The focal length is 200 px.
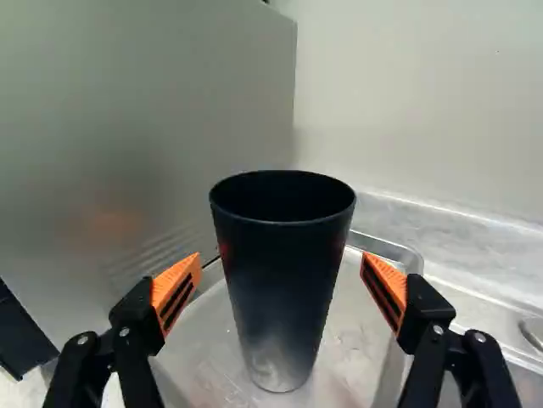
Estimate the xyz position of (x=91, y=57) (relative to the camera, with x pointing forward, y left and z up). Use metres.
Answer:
(0.127, 0.122, 0.100)

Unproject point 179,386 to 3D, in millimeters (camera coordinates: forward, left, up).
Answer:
(170, 85, -149)

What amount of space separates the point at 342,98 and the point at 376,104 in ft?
0.186

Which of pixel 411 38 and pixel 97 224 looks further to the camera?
pixel 411 38

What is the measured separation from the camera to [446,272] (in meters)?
0.306

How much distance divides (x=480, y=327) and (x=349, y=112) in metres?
0.343

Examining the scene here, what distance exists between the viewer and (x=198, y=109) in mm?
197

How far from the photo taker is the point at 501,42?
0.222 m

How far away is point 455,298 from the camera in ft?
0.866

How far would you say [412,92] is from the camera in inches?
11.35

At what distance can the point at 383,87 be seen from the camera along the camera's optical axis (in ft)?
1.001

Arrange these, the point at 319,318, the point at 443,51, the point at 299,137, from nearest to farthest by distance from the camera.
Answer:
1. the point at 319,318
2. the point at 443,51
3. the point at 299,137

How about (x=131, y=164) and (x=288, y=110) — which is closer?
(x=131, y=164)

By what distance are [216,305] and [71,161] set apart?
195 mm

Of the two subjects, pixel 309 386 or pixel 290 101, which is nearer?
pixel 309 386

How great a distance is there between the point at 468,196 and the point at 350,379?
11.74 inches

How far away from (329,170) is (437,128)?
174mm

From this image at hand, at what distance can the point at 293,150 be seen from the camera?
428 mm

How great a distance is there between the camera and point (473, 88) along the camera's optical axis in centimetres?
25.2

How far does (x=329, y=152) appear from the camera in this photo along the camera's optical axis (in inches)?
15.26

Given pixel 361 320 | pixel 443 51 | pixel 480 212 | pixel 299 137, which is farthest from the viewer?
pixel 299 137

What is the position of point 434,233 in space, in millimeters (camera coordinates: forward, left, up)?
(311, -240, -34)

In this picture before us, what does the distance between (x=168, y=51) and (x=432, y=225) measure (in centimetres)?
38.9
